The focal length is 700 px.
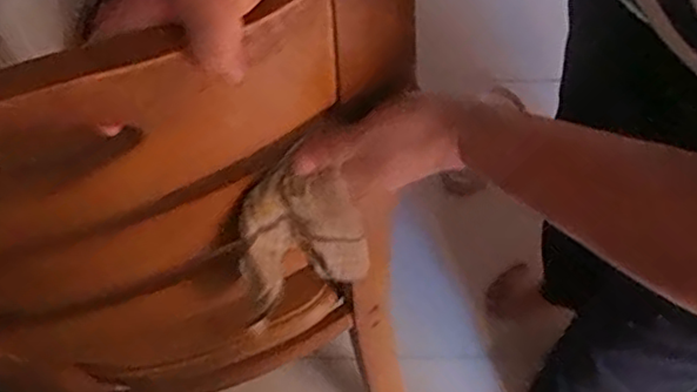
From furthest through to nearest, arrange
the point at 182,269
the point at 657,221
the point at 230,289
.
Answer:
the point at 230,289 > the point at 182,269 > the point at 657,221

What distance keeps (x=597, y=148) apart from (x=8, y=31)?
3.575ft

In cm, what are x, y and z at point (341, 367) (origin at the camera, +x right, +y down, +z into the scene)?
(-1.1, 27.4, 111.1)

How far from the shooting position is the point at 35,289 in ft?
1.578

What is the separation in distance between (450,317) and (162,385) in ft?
1.865

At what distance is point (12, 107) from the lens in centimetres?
30.0

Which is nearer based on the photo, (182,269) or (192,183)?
(192,183)

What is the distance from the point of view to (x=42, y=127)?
0.317 m

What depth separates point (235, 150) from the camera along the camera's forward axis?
0.400 m

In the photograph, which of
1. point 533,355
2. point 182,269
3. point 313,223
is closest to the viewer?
point 313,223

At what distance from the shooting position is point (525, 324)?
114.2 centimetres

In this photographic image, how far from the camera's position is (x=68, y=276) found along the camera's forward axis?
0.465 metres

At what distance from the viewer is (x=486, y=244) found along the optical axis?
119.4 cm

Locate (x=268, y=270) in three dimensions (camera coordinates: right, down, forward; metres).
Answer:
(-0.056, 0.052, 0.484)

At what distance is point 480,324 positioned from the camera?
1157mm

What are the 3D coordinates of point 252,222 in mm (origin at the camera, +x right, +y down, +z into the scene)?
(-65, 18, 469)

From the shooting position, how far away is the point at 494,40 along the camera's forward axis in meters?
1.395

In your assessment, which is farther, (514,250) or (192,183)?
(514,250)

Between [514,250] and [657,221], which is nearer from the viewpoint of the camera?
[657,221]

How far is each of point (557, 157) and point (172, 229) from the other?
251mm

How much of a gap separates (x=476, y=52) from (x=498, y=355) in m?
0.614

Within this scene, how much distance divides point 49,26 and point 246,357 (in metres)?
0.825

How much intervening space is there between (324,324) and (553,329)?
523mm
